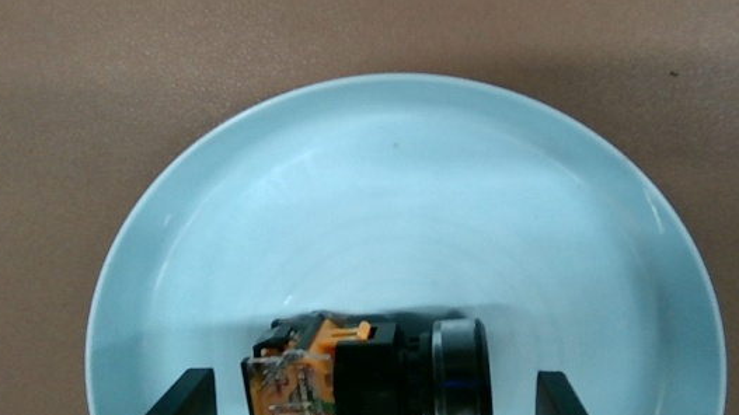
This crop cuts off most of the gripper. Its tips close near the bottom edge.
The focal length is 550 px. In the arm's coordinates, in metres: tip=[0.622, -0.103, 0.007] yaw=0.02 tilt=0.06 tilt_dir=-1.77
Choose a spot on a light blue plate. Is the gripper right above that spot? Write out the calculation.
Light blue plate: pixel (379, 192)
Spot straight below the gripper: (375, 400)
Error right in the picture ≈ 0.003 m
Error up in the picture ≈ 0.063 m
Picture right, in the arm's axes = (cos(yaw), sin(yaw)) = (cos(0.02), sin(0.02)) = (1.000, 0.020)
Picture up, in the arm's axes = (-sin(yaw), cos(yaw)) = (-0.020, 1.000)
Move = error right × picture right + error up × picture up = 0.003 × (1.000, 0.020) + 0.063 × (-0.020, 1.000) = (0.002, 0.063) m
New position = tip + move = (0.622, -0.103) + (0.002, 0.063) = (0.624, -0.040) m
Distance to move = √(0.002² + 0.063²) = 0.063 m
Lined up (within 0.02 m)? 0.063 ≥ 0.02, so no
